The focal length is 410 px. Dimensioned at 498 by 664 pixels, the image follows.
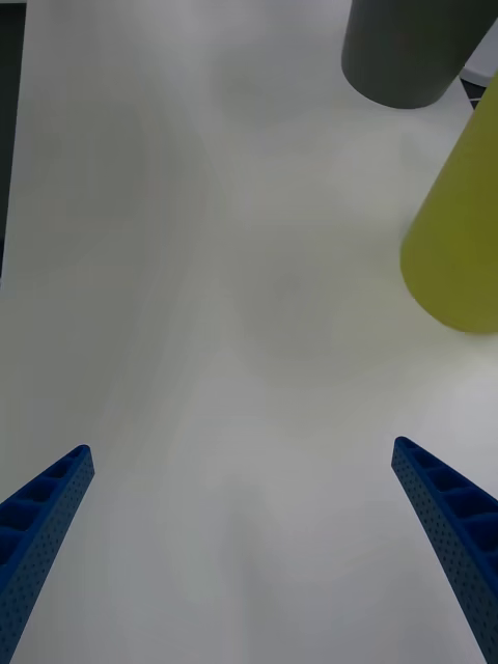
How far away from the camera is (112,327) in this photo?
40.2 cm

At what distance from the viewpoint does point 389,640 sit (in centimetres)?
32.5

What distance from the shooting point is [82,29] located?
565 mm

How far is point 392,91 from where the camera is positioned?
0.537 metres

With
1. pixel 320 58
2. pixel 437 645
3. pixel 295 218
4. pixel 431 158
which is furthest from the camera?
pixel 320 58

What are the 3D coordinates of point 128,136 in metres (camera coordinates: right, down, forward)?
(-0.144, -0.245, 0.499)

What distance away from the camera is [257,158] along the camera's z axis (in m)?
0.507

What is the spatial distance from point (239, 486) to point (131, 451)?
0.329ft

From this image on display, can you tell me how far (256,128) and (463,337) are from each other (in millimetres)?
361

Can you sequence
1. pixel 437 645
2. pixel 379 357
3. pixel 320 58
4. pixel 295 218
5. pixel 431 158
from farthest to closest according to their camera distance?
pixel 320 58 > pixel 431 158 > pixel 295 218 > pixel 379 357 > pixel 437 645

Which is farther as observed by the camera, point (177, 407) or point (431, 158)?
point (431, 158)

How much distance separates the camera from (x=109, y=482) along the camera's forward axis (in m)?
0.349

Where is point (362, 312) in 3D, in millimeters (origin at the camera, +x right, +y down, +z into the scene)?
(126, -24, 437)

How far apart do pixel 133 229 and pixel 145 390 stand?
0.599 ft

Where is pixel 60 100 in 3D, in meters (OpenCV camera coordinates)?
(-0.234, -0.299, 0.512)

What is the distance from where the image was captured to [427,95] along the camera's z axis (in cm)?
54.3

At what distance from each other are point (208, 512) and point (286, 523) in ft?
0.227

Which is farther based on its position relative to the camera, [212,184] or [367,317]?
[212,184]

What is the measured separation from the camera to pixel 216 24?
1.964ft

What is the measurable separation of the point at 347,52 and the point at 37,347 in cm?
55.6

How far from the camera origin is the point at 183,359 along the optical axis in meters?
0.399

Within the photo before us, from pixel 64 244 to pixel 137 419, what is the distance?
0.682 ft

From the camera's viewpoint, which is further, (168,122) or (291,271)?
(168,122)
